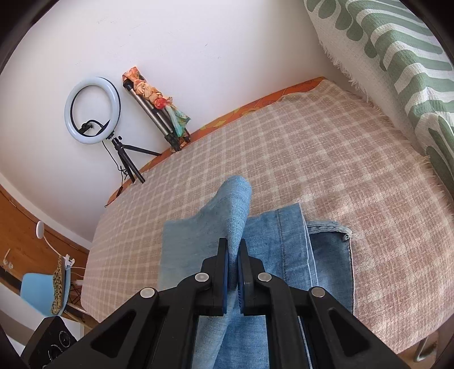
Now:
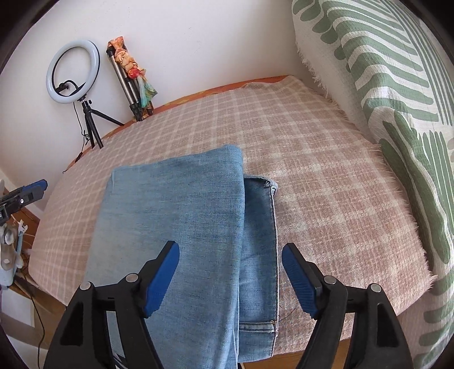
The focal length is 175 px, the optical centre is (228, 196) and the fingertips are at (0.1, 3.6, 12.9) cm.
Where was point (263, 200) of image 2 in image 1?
[342, 254]
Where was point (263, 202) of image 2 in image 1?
[341, 255]
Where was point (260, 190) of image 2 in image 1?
[339, 244]
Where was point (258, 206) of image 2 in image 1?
[336, 258]
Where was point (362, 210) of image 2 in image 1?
[419, 237]
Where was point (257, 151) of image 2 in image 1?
[320, 184]
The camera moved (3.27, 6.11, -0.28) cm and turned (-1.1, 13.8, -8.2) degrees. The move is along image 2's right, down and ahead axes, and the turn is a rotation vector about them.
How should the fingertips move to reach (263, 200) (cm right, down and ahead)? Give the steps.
Match in image 1: (342, 254)
Lens distortion: too large to triangulate
Depth ≈ 16.7 cm
Right of the camera = (x - centre x) * depth / focal length = (263 - 228) * 16.7 / 175 = 3.3 cm
Down from the camera = (y - centre y) * depth / focal length = (200 - 196) * 16.7 / 175 = 0.4 cm
From the fingertips = (right, down, depth) - fingertips = (3.3, 0.4, 16.7) - (0.1, 3.6, 12.9) = (3.2, -3.2, 3.8) cm
Would closing now pinch that exact spot? no
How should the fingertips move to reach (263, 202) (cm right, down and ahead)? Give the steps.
Match in image 1: (341, 255)
Lens distortion: too large to triangulate
Depth ≈ 16.7 cm
Right of the camera = (x - centre x) * depth / focal length = (263 - 228) * 16.7 / 175 = 3.3 cm
Down from the camera = (y - centre y) * depth / focal length = (202 - 196) * 16.7 / 175 = 0.6 cm
From the fingertips = (right, down, depth) - fingertips = (3.3, 0.6, 16.7) - (0.1, 3.6, 12.9) = (3.2, -3.0, 3.8) cm
Would closing now pinch that exact spot? no
